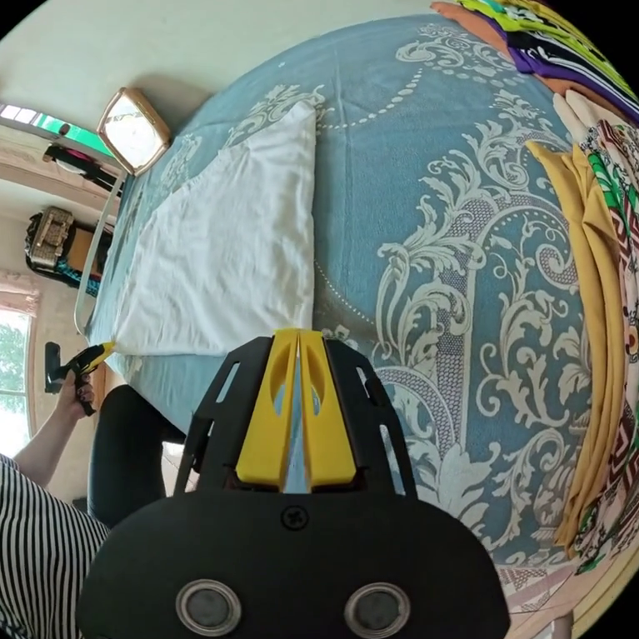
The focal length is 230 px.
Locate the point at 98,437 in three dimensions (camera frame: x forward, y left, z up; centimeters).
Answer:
(39.9, 60.2, -31.6)

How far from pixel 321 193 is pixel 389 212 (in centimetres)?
11.6

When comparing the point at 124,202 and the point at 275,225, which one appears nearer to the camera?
the point at 275,225

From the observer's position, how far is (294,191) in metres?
0.348

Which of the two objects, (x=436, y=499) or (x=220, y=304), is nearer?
(x=436, y=499)

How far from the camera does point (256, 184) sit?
1.293 ft

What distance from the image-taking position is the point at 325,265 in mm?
295

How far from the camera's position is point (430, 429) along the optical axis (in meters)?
0.194

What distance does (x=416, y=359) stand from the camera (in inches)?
8.61

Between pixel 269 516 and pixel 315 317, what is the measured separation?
249 mm

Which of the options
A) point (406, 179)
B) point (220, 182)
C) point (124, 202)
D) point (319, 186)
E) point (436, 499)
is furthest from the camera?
point (124, 202)

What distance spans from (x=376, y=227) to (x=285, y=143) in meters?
0.280

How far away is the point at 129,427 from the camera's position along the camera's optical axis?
1.520 feet

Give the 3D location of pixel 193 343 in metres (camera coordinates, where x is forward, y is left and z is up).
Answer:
(0.394, 0.235, -0.043)

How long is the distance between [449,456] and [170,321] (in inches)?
21.92

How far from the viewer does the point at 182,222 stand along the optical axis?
53.5cm

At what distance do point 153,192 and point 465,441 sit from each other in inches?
49.98

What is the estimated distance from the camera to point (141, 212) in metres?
0.826

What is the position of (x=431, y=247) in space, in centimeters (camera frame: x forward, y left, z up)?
(23.3, -12.3, 7.8)

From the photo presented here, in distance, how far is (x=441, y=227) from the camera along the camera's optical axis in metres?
0.232

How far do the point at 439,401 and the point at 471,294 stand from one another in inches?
4.26

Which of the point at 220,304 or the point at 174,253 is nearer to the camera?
the point at 220,304

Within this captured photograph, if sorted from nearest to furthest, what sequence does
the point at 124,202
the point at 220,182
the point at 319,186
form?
the point at 319,186
the point at 220,182
the point at 124,202
